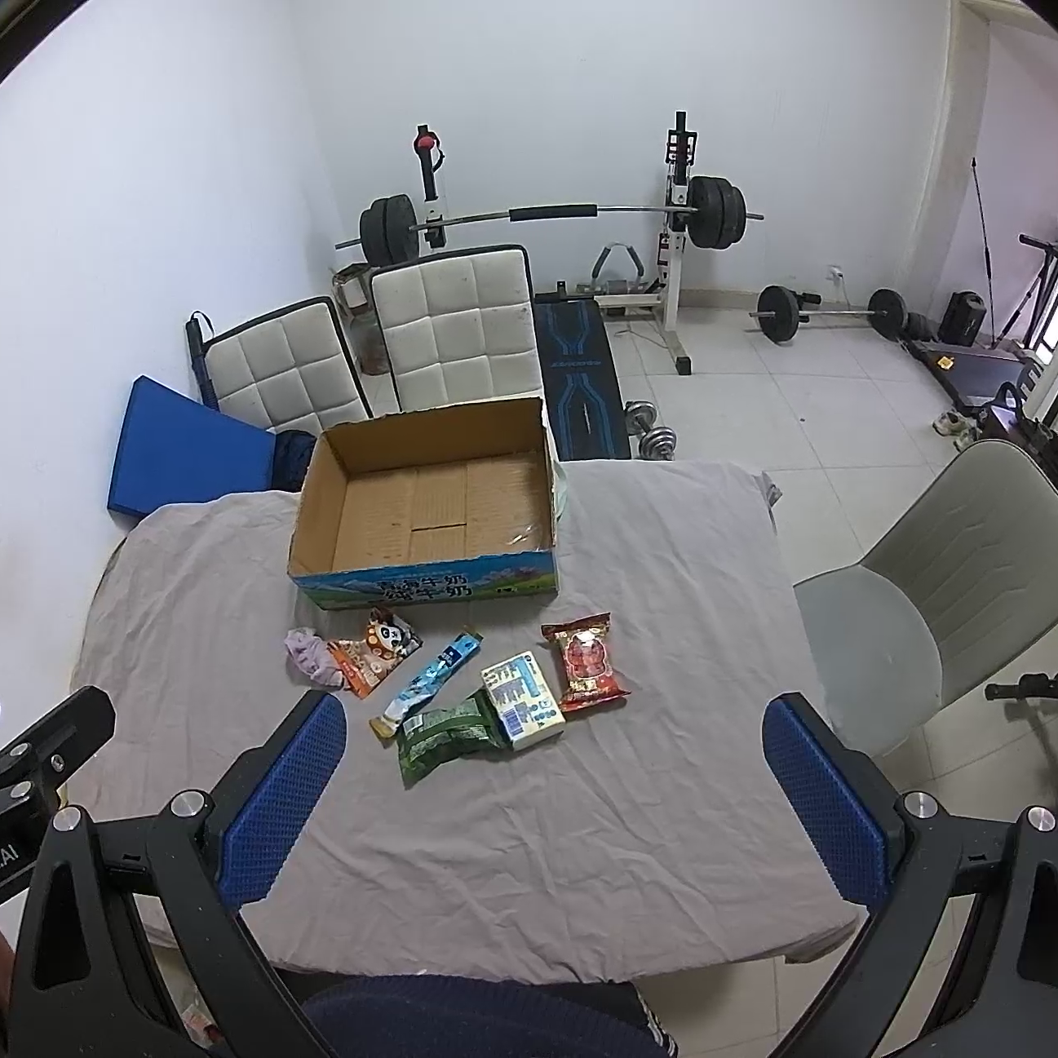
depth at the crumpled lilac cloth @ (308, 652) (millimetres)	577
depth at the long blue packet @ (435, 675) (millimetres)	588
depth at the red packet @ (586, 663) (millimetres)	569
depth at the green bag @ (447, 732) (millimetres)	518
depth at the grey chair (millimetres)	791
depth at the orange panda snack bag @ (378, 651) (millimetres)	591
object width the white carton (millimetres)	64
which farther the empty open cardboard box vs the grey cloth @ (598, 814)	empty open cardboard box
